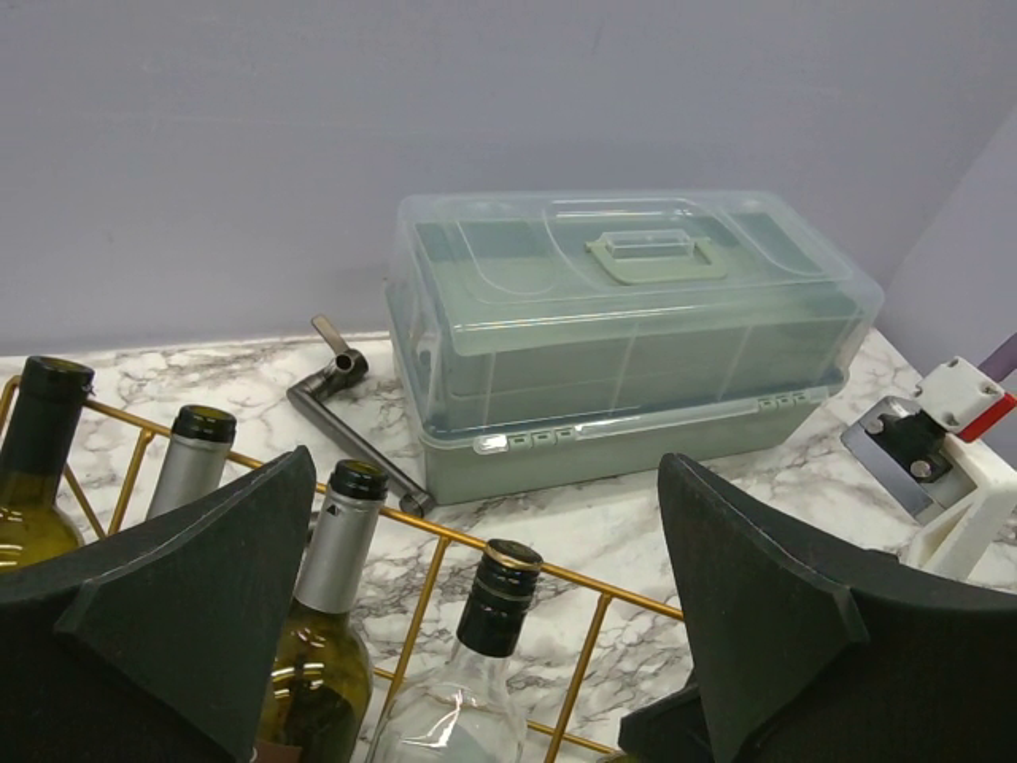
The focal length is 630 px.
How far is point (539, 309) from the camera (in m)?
0.451
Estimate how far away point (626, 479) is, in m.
0.622
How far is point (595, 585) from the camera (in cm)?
30.7
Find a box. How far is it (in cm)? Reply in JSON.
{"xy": [583, 334], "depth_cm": 45.6}
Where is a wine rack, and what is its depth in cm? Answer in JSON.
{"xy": [552, 571], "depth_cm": 30.7}
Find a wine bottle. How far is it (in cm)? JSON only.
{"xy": [453, 714], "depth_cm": 27.7}
